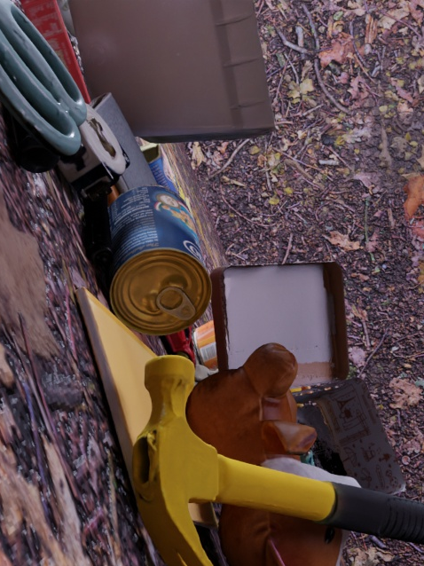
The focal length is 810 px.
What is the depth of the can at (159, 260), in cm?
63.8
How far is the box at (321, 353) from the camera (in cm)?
82.5
